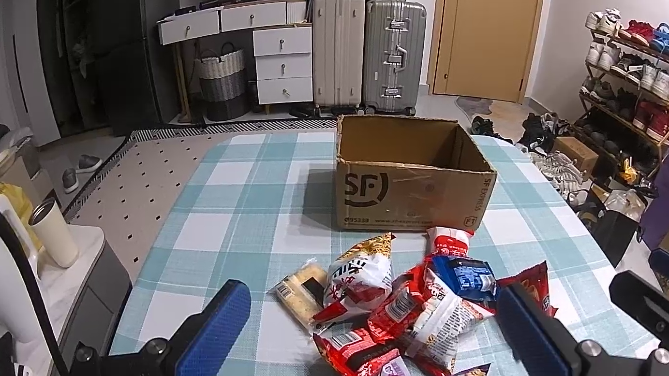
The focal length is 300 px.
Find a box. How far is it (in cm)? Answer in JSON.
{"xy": [411, 180], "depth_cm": 35.2}
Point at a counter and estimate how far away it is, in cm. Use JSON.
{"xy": [237, 205], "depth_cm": 43.1}
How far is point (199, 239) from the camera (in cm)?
36.8
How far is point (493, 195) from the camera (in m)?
0.489
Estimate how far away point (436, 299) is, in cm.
26.5
